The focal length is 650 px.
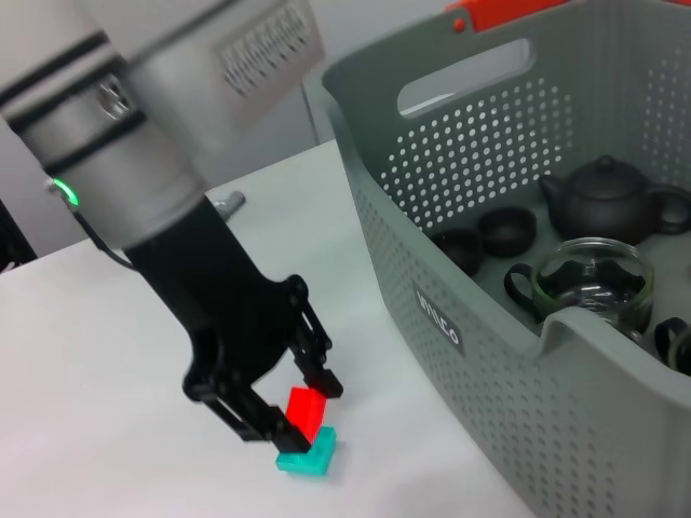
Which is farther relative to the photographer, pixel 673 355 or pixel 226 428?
pixel 226 428

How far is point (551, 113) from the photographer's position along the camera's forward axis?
0.519 meters

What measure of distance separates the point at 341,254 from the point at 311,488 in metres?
0.232

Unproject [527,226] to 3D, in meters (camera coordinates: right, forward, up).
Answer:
(0.139, 0.519, 0.029)

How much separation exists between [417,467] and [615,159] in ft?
1.019

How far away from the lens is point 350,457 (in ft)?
1.362

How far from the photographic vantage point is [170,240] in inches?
11.21

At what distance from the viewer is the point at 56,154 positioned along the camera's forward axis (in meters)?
0.259

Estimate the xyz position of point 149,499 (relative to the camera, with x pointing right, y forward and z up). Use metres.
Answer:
(-0.131, 0.426, -0.153)

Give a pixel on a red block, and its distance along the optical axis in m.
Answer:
[306, 410], 0.371 m

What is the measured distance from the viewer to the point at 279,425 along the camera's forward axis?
34.3 centimetres

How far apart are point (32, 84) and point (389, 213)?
0.573 ft

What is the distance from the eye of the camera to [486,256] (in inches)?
20.90

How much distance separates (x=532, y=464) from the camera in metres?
0.314

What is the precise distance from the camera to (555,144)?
536 mm

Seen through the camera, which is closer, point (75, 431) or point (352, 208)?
point (75, 431)

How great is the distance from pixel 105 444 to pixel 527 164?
389mm

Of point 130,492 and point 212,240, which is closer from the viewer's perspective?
point 212,240
